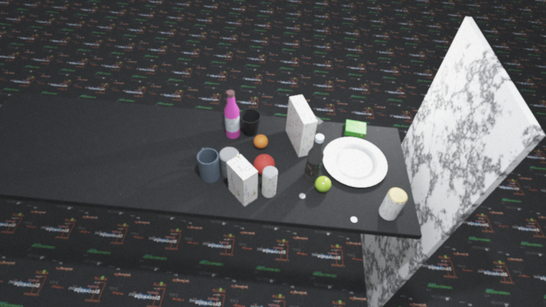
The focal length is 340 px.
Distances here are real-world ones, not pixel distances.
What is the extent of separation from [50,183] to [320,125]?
1.09m

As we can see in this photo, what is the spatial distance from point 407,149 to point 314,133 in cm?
52.1

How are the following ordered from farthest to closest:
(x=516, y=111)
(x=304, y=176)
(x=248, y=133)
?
(x=248, y=133) > (x=304, y=176) > (x=516, y=111)

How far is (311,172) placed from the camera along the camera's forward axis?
1269 millimetres

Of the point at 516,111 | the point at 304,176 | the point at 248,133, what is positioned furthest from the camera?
the point at 248,133

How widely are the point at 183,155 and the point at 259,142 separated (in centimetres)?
31.5

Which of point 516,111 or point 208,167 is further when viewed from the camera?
point 208,167

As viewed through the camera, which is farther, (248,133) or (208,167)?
(248,133)

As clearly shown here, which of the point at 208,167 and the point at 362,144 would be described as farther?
the point at 362,144

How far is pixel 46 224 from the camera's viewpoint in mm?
2164

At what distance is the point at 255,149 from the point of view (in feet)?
4.66

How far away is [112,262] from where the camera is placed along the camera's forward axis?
202.2 centimetres

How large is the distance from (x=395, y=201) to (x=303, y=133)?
1.361ft

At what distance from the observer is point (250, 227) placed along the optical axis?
7.288ft

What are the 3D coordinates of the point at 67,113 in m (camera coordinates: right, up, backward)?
(-0.918, 0.179, -1.505)

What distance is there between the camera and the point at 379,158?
4.606ft

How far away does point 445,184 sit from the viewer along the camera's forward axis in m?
1.18

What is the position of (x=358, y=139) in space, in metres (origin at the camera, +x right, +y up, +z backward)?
(0.371, 0.063, -1.467)

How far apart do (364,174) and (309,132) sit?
0.29 meters

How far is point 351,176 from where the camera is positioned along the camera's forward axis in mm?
1347

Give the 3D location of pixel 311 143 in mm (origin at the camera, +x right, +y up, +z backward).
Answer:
(154, 41, -1360)

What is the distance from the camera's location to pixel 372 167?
4.530 feet

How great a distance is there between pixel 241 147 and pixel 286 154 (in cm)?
19.4
